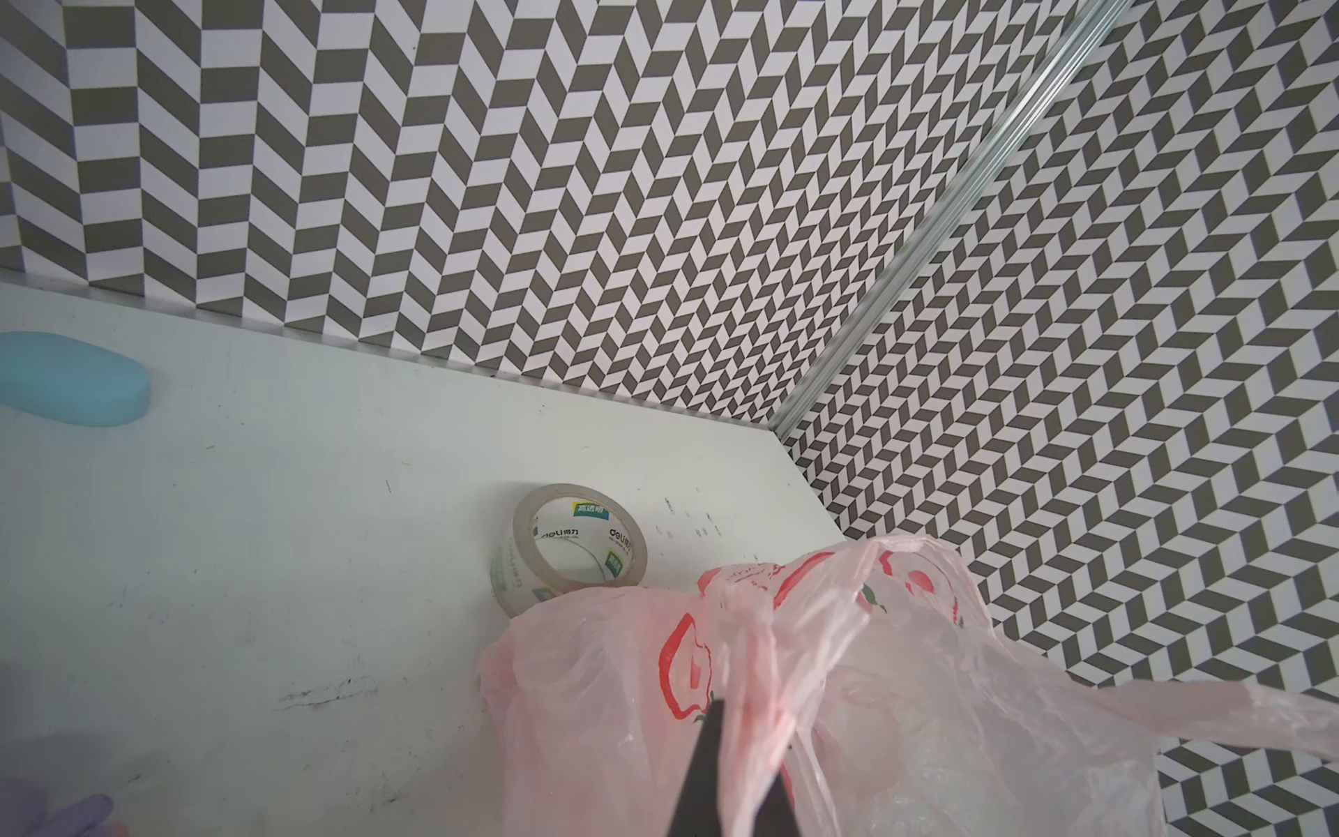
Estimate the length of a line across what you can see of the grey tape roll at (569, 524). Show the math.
Physical size ≈ 10.5 cm
Opposite edges: (493, 560), (635, 523)
Size in the image = √((635 − 493)² + (560 − 523)²) = 147 px
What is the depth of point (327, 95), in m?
0.318
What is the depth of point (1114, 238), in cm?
54.3
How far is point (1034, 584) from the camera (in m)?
0.601
